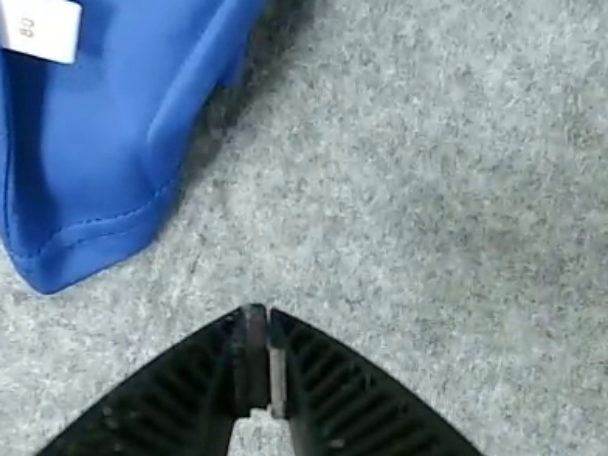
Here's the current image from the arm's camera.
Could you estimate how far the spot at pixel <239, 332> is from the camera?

It's roughly 12.4 cm from the lens.

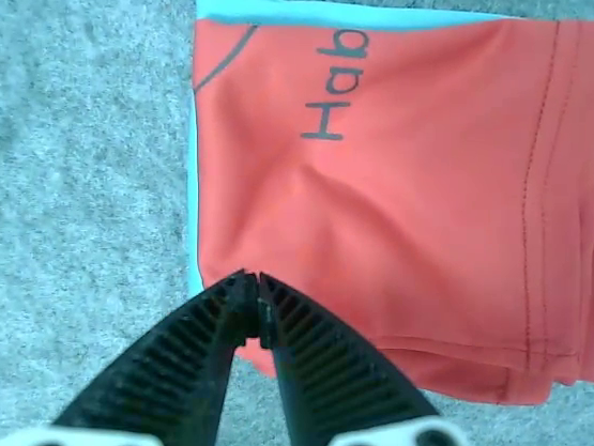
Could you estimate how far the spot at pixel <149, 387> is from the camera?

It's roughly 9.1 cm from the lens.

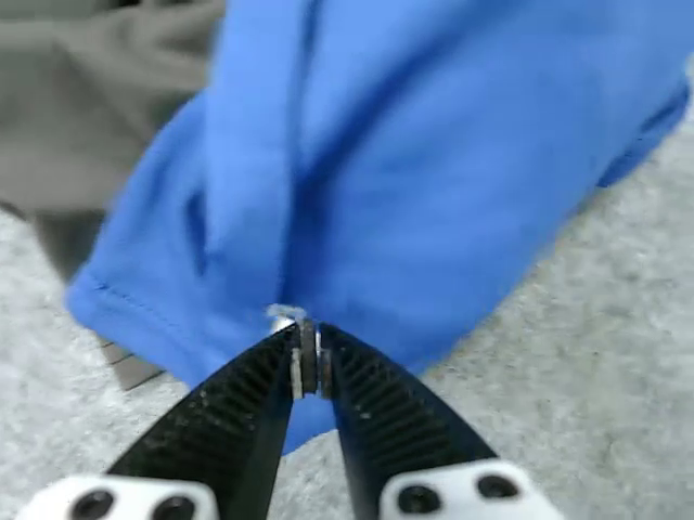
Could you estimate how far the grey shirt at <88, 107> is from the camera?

It's roughly 16.5 cm from the lens.

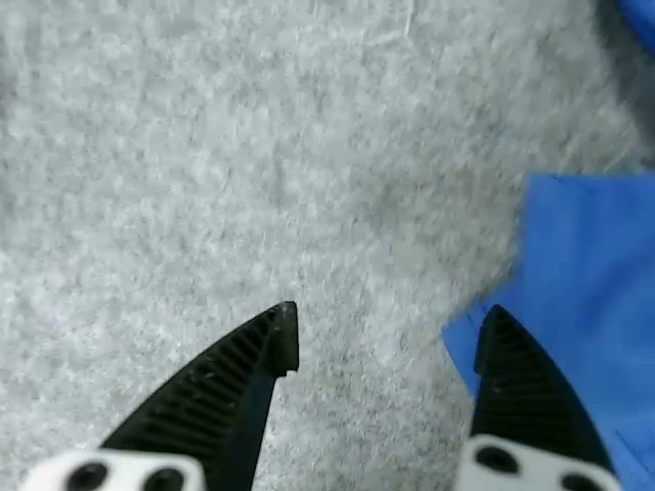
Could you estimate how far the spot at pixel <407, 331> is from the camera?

It's roughly 17.9 cm from the lens.

